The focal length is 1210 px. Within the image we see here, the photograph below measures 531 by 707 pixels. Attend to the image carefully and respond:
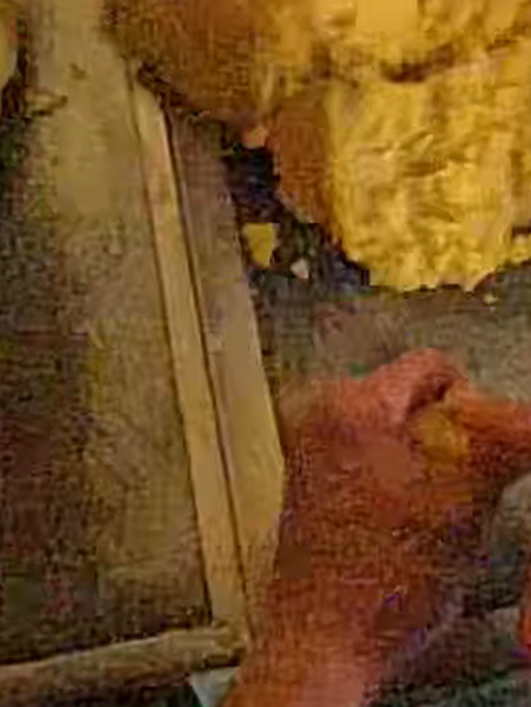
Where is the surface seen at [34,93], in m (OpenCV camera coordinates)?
(-0.113, -0.127, 0.590)

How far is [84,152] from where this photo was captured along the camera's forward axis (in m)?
0.572

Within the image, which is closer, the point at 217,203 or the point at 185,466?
the point at 185,466

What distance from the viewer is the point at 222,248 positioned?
0.536m

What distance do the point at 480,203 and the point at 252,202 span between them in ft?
0.337

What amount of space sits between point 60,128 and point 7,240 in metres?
0.069

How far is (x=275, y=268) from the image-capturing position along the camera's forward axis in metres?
0.528

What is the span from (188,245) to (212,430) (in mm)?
89

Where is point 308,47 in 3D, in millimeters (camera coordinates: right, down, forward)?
(18, -132, 510)

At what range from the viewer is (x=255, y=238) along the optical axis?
21.07 inches

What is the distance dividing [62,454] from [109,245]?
101mm

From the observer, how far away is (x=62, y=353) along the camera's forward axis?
520 mm

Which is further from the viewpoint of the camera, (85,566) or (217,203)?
(217,203)

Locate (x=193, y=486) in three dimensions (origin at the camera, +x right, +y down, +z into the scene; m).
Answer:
(-0.028, 0.052, 0.491)

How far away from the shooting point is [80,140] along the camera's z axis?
576 mm

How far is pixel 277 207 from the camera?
54.0cm

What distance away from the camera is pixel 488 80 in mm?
523

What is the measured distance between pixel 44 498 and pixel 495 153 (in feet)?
0.787

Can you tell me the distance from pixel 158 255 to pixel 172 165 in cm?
5.0

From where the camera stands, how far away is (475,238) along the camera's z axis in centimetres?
52.5
